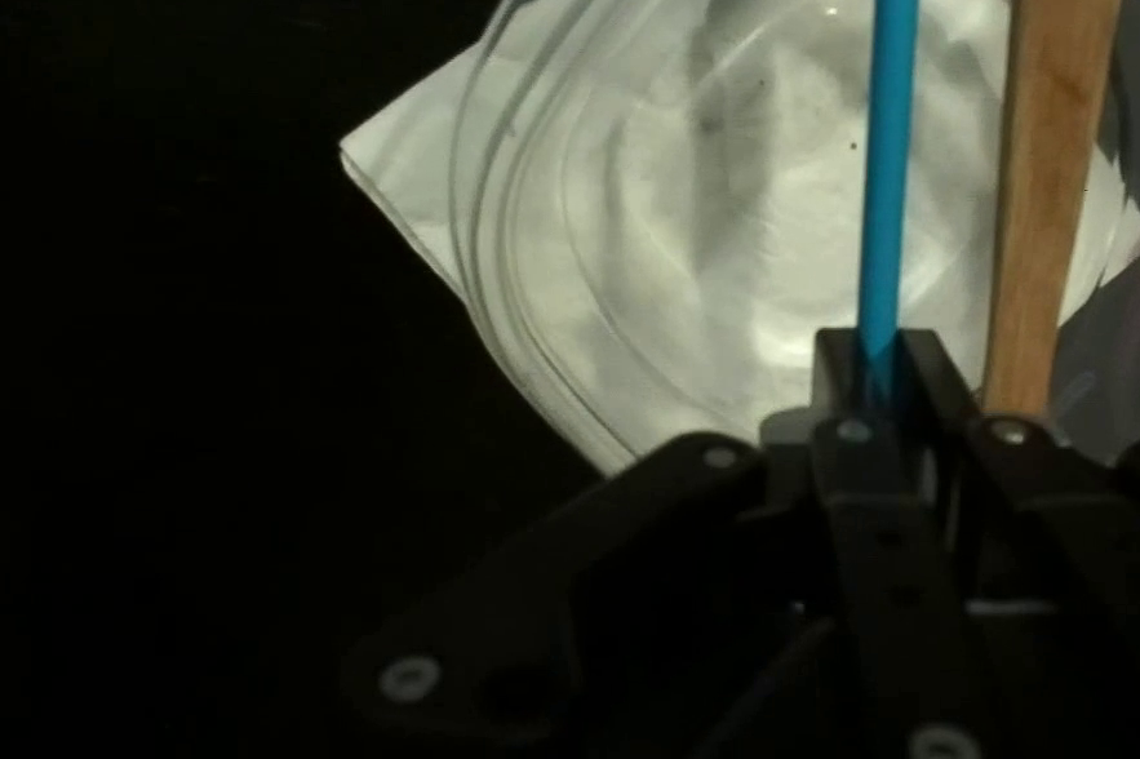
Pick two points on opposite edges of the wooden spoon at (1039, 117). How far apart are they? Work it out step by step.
Physical size ≈ 1.7 cm
Edges: (1004, 114), (1098, 124)
Apparent size = sqrt((1098 - 1004)^2 + (124 - 114)^2) = 95 px
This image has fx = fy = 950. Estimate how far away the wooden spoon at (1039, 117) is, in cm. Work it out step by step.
Distance = focal length * physical size / apparent size = 950 * 1.7 / 95 = 17.0 cm
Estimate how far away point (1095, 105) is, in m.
0.166
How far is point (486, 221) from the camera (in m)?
0.168
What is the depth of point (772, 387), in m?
0.282
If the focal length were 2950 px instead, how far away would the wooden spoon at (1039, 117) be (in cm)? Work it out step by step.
Distance = focal length * physical size / apparent size = 2950 * 1.7 / 95 = 52.8 cm
